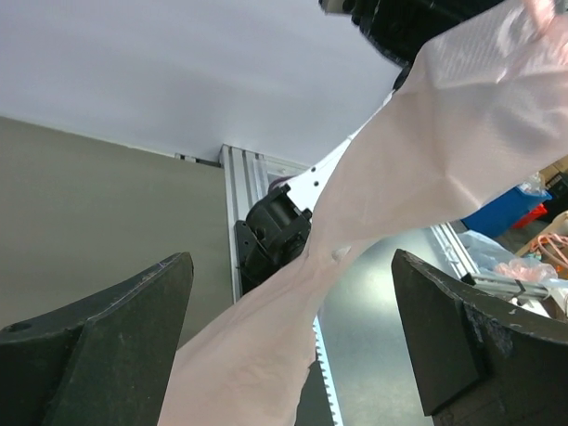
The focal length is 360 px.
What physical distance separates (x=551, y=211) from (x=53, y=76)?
379.8 centimetres

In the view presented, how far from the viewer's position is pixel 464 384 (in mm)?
86

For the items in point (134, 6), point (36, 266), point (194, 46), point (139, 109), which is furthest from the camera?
point (139, 109)

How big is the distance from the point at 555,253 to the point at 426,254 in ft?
5.974

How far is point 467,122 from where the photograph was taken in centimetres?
11.6

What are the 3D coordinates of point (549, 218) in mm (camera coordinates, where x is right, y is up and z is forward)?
(2412, -51, 3227)

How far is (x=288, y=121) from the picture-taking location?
738 millimetres

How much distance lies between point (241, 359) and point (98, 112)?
584 millimetres

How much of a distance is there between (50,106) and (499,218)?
9.317ft

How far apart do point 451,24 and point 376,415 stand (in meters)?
0.474

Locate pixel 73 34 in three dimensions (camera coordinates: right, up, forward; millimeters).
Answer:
(-318, 269, 546)

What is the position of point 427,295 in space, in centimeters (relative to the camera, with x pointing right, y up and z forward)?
(4.4, -2.5, 11.0)

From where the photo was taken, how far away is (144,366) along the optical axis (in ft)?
0.340

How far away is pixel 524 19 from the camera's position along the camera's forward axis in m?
0.107

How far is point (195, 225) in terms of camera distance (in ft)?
1.883

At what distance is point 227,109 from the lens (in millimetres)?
692

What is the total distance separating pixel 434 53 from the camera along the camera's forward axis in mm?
120

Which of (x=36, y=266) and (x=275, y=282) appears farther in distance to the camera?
(x=36, y=266)

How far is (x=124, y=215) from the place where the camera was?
0.530 metres

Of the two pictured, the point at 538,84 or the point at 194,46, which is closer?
the point at 538,84

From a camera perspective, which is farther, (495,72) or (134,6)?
(134,6)

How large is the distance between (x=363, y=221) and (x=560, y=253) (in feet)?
8.067

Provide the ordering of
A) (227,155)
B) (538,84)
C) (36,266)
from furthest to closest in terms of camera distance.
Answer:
(227,155), (36,266), (538,84)
